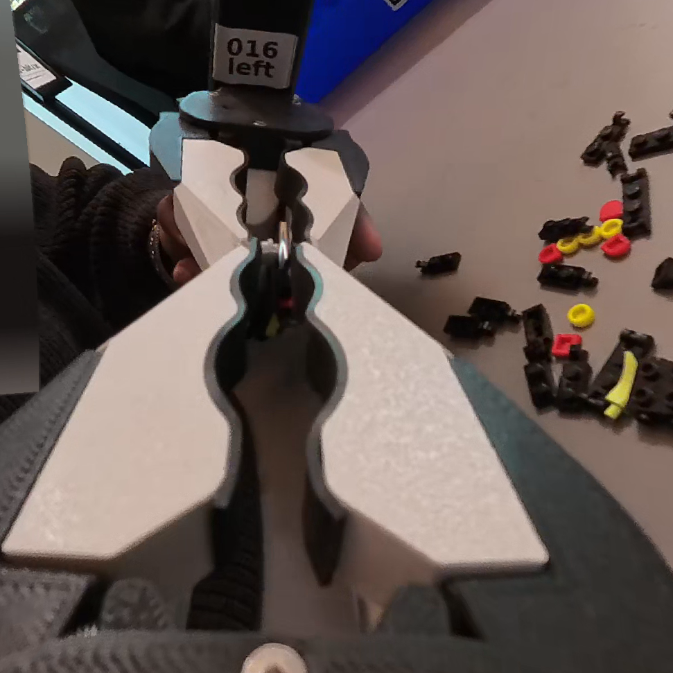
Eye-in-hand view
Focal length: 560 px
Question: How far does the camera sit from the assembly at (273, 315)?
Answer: 16.1 cm

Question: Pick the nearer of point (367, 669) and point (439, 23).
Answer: point (367, 669)

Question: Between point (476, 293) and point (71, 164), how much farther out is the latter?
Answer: 18.1 cm

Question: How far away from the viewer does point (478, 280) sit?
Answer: 25.0 cm

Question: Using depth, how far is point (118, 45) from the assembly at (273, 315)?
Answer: 104.6 cm

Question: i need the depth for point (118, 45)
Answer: 96.5 cm

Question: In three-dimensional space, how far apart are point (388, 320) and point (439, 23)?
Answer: 39.6 cm

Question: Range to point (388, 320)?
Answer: 10.5 cm

